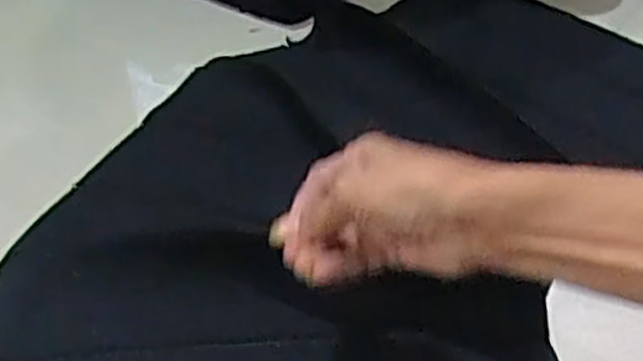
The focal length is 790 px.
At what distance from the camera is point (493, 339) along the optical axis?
51.5 cm

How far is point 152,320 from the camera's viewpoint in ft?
1.754

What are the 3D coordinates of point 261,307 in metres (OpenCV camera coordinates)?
(-0.041, 0.087, 0.541)

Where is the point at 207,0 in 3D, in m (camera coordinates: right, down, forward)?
(-0.128, -0.205, 0.920)

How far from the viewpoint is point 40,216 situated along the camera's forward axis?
24.90 inches

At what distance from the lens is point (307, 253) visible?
41.7 cm

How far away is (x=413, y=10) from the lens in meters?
0.913

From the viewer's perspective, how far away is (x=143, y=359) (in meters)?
0.517

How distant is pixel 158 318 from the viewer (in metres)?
0.535

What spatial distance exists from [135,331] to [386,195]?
0.229 meters

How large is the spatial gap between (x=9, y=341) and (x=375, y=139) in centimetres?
28.4

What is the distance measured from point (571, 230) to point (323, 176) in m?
0.142

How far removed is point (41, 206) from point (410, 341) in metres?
0.323

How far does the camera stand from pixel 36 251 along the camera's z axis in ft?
1.912

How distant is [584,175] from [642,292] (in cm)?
6.1

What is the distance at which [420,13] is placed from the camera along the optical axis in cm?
92.2

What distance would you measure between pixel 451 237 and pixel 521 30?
59.0cm

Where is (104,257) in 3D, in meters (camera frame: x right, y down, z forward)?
(-0.153, 0.055, 0.567)
